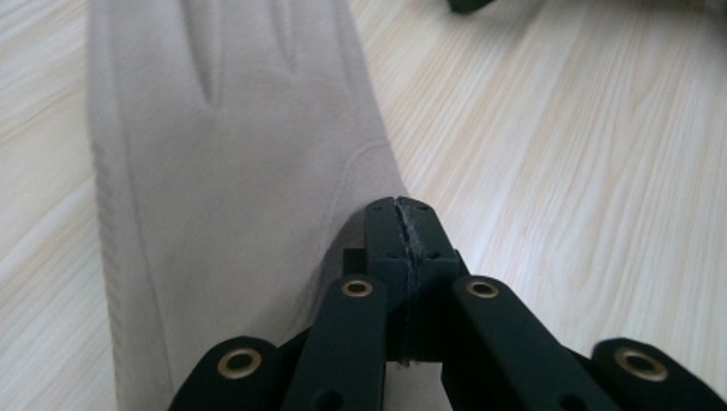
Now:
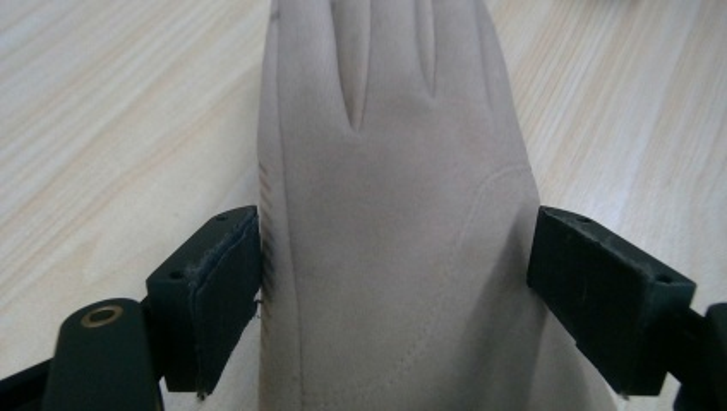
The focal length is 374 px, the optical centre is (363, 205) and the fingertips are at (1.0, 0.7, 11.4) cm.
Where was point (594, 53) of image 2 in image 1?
[470, 94]
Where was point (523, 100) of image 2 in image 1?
[399, 134]
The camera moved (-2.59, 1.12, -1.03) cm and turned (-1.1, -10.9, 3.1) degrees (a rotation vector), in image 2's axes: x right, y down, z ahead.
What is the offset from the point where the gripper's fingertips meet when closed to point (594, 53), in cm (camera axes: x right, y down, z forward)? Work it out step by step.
Match in image 1: (470, 94)
Lens distortion: small
Corrected for the turn = (470, 94) rotated by (1.1, 10.9, -3.1) degrees = (546, 69)
Shift in x = 546 - 594 = -48 px
Pixels from centre = 546 - 363 = 183 px
Depth = (focal length * move right - pixels from centre * move ahead) / shift = (374 * (-2.59) - 183 * (-1.03)) / (-48) = (-968.66 - (-188.49)) / (-48) = -780.17 / (-48) = 16.3 cm
Right of the camera: about 10.2 cm
Down from the camera: about -6.7 cm
Offset = (right, down, depth) - fingertips = (10.2, -6.7, 16.3) - (1.0, 0.7, 11.4) = (9.2, -7.4, 4.9) cm
Between the fingers? no
